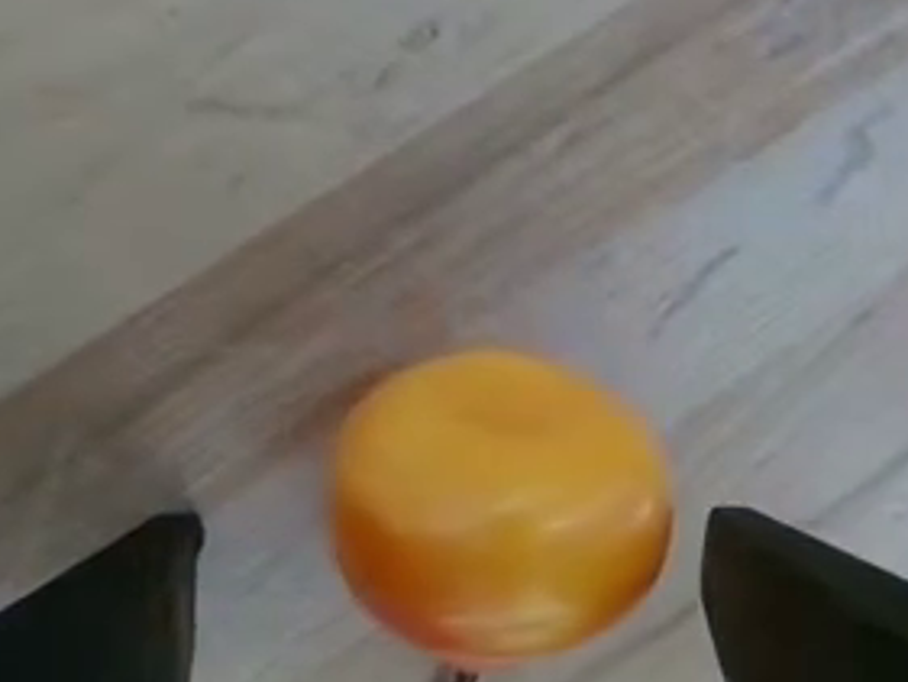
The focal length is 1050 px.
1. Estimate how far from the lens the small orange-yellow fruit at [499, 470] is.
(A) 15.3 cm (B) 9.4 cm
B
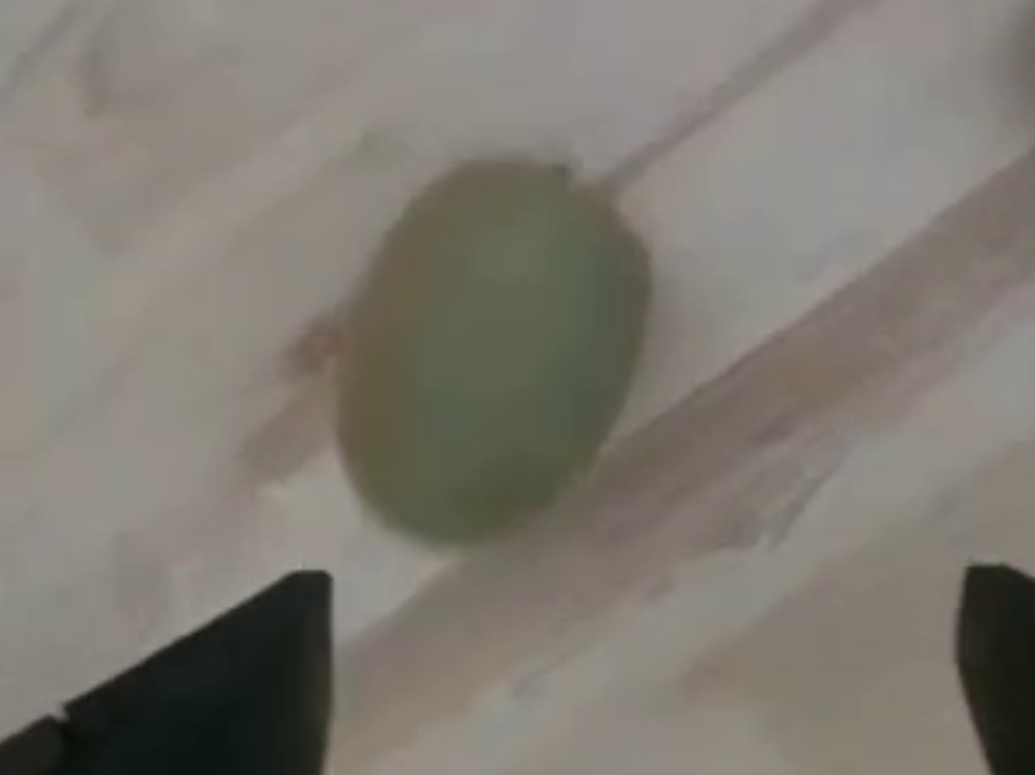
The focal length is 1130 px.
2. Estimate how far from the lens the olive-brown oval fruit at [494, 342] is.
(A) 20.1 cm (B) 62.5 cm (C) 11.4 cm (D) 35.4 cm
A
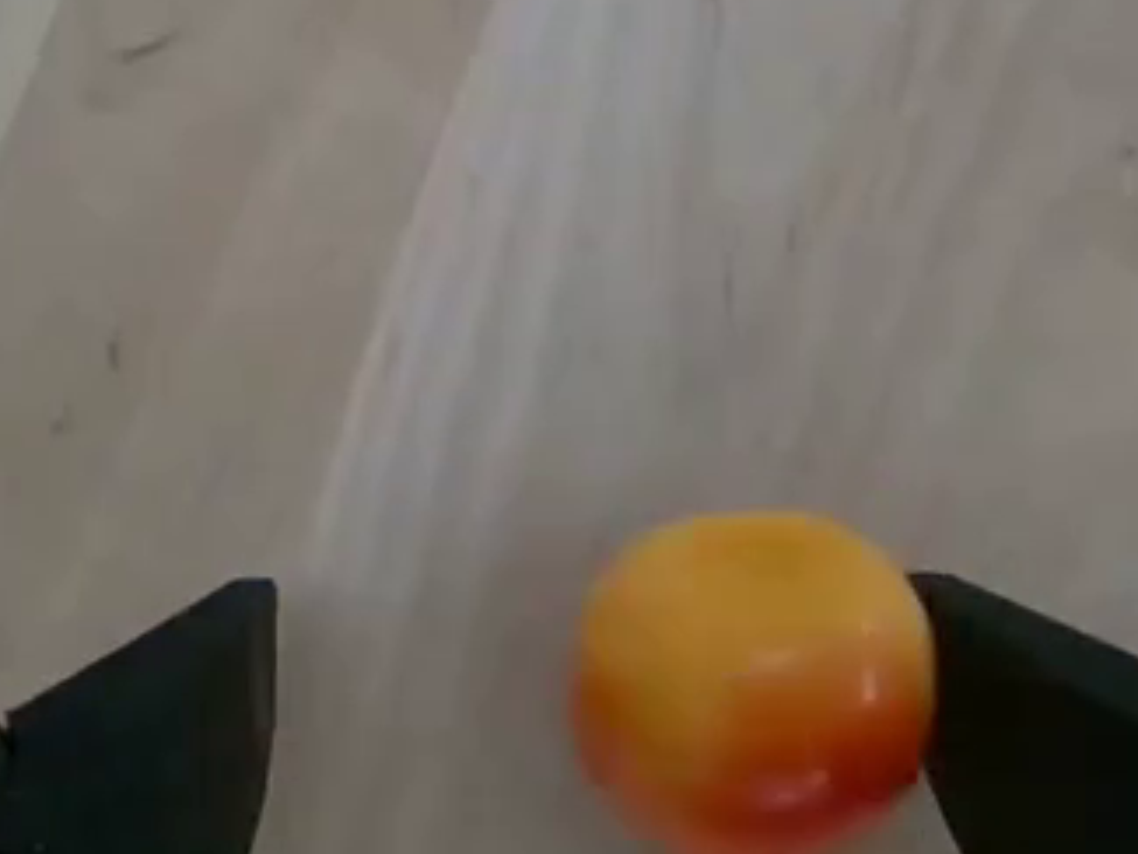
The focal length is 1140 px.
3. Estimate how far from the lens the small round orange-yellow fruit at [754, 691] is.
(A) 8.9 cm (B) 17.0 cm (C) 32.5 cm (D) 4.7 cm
A
